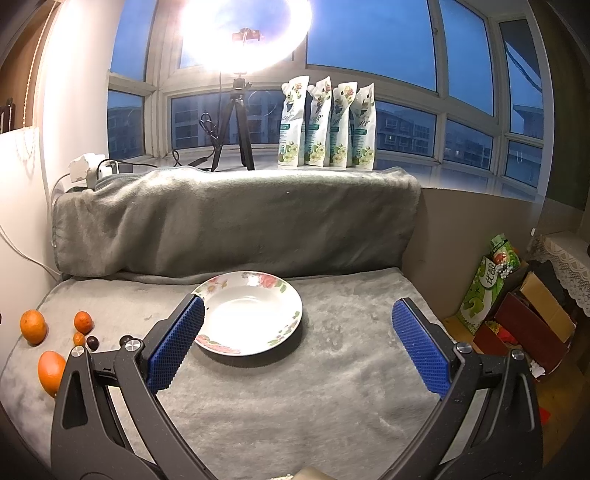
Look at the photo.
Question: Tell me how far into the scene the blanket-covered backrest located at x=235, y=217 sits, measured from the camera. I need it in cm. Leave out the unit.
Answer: 37

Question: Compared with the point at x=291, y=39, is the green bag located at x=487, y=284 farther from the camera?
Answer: Yes

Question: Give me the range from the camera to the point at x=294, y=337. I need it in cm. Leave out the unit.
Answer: 30

